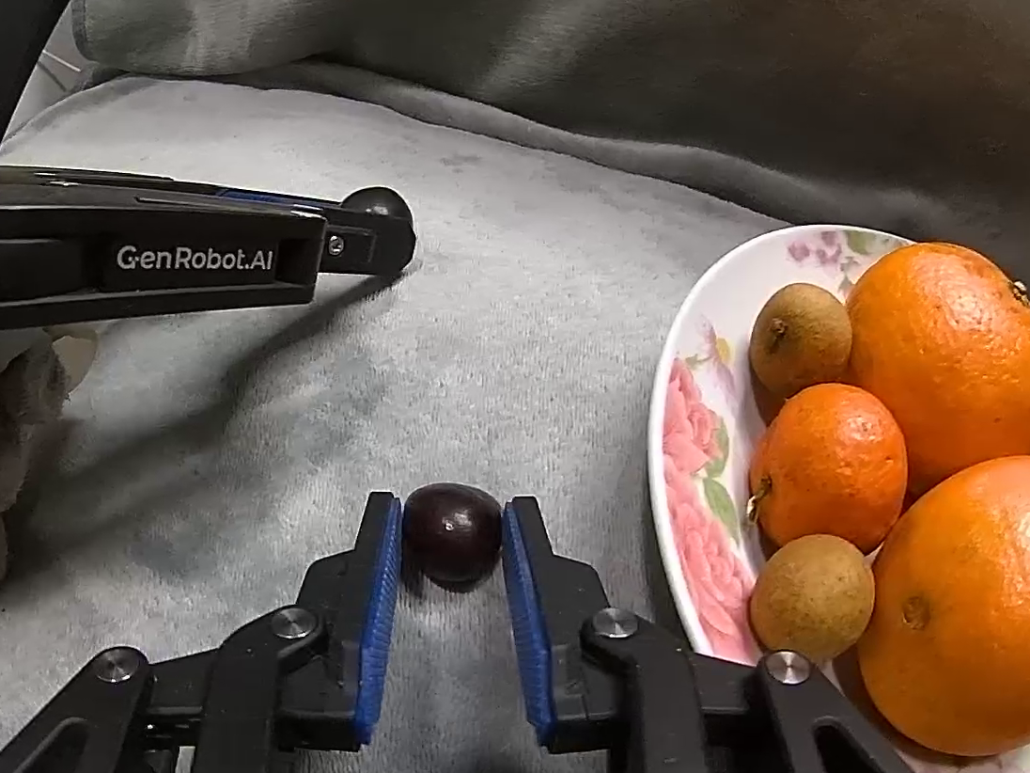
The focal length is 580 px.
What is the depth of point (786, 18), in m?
0.151
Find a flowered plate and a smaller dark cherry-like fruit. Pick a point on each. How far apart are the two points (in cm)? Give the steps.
Flowered plate: at (704, 415), depth ≈ 12.3 cm
Smaller dark cherry-like fruit: at (453, 526), depth ≈ 12.0 cm
Gap in the image plane ≈ 6.2 cm
Depth gap = 12.3 - 12.0 = 0.3 cm
Straight-line distance = √(gap in the image plane² + depth gap²) = √(6.2² + 0.3²) = 6.2 cm
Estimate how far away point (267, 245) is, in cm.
10.1
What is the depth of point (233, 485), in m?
0.144
